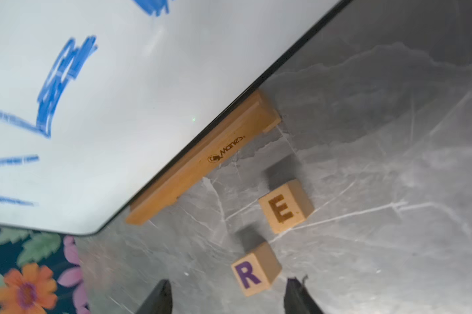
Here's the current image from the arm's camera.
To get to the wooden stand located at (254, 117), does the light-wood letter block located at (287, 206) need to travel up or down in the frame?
up
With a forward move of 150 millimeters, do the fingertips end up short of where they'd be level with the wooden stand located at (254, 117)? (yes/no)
no
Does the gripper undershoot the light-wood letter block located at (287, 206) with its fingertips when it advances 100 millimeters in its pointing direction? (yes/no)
no
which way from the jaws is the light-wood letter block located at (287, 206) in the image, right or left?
right
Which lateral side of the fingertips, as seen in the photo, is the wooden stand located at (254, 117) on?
right
